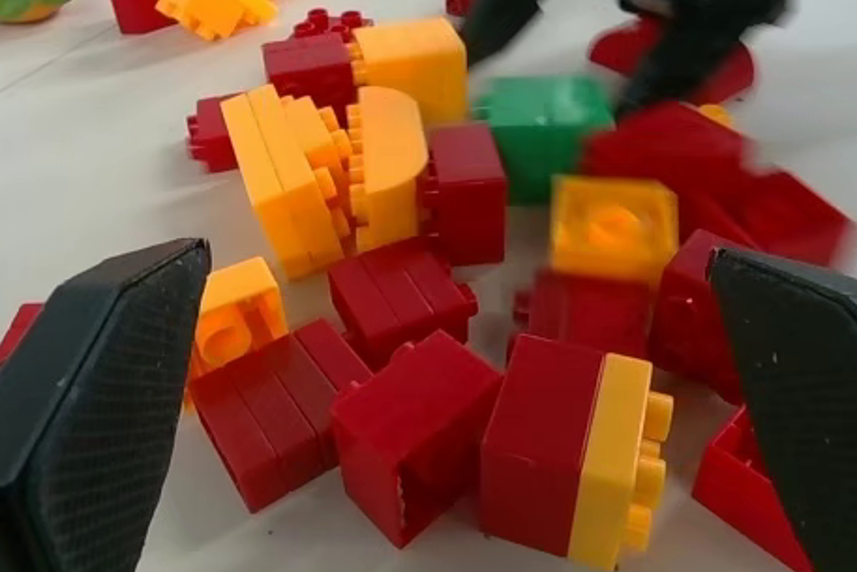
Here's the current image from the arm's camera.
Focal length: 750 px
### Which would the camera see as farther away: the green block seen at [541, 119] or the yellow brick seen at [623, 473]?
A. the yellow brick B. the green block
B. the green block

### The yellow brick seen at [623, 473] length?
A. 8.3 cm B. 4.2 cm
B. 4.2 cm

